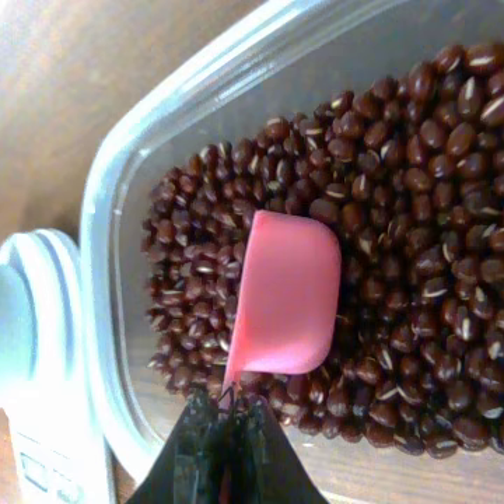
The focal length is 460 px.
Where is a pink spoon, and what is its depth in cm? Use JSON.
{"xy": [283, 333], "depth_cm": 11.3}
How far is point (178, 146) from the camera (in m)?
0.147
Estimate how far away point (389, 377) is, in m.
0.113
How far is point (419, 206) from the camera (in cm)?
10.9
